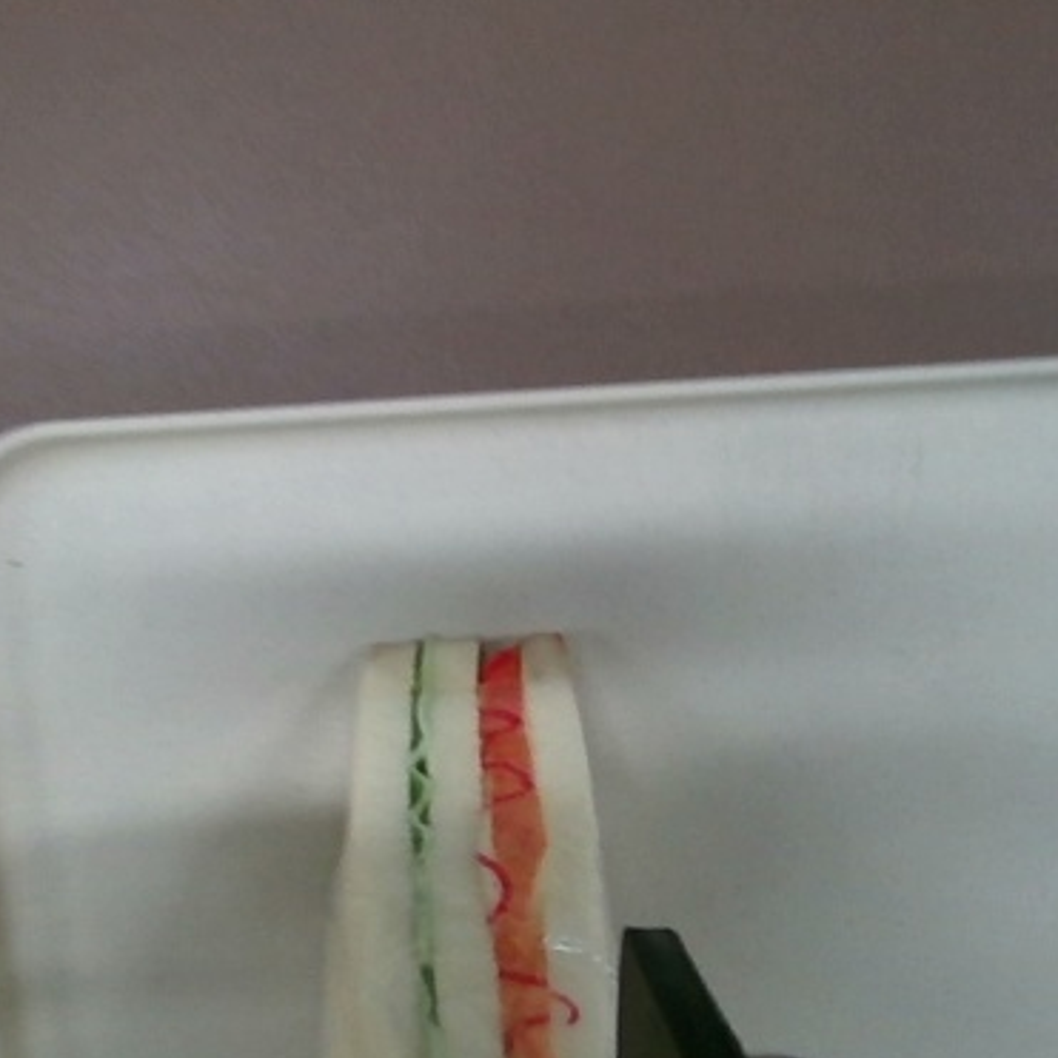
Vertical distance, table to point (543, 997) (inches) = 2.7
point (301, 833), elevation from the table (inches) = 0.0
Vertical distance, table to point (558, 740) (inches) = 0.9
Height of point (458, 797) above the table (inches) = 1.4
